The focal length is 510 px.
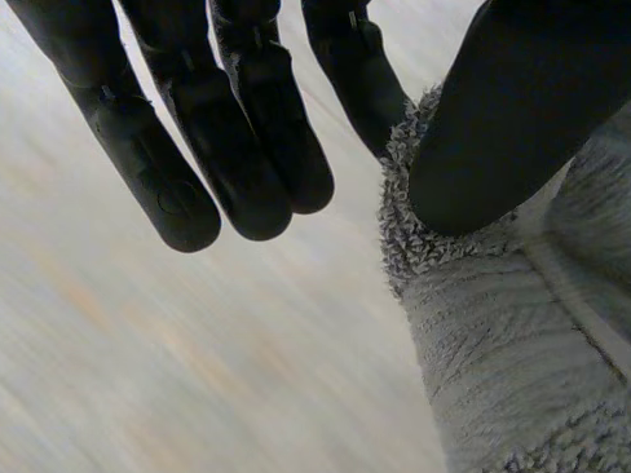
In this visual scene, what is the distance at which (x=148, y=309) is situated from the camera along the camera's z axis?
0.532 m

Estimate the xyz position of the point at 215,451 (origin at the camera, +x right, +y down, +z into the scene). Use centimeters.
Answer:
(-10.1, 21.7, 50.5)

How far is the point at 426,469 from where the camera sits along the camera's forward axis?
510mm

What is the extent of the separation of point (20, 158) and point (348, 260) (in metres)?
0.376

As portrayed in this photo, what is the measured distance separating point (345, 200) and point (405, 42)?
213 millimetres

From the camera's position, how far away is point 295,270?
54.6cm

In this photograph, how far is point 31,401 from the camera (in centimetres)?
50.9

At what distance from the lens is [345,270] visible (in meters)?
0.548

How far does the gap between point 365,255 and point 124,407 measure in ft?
0.966

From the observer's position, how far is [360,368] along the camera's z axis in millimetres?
529

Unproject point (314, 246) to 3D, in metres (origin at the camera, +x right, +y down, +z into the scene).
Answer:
(-0.001, 0.011, 0.552)

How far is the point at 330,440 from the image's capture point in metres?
0.512

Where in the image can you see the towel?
(576,357)

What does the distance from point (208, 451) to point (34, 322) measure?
226mm

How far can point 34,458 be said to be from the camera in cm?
49.8
